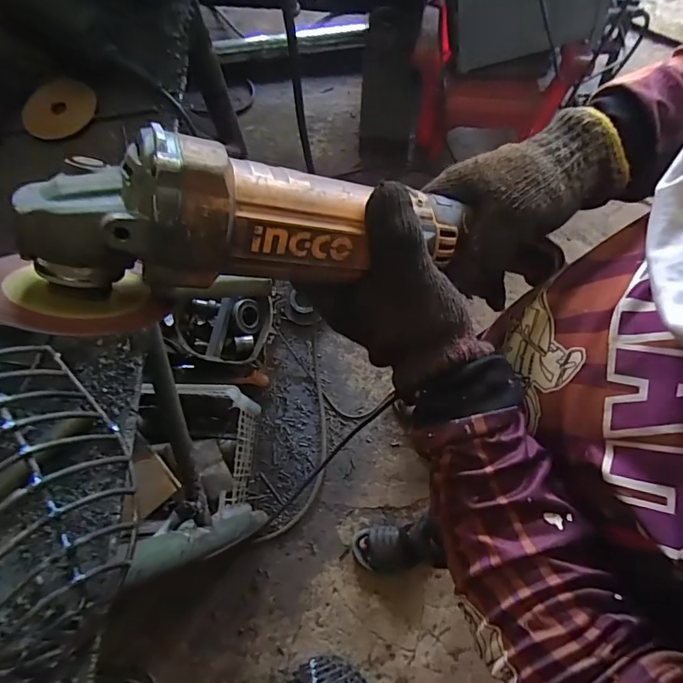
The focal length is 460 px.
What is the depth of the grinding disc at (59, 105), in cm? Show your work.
Edges: (21, 110), (96, 110)
True size ~ 7.7 cm
Size in pixels = 96 - 21 = 75 px
Depth = focal length * true size / size in pixels = 460 * 7.7 / 75 = 47.2 cm
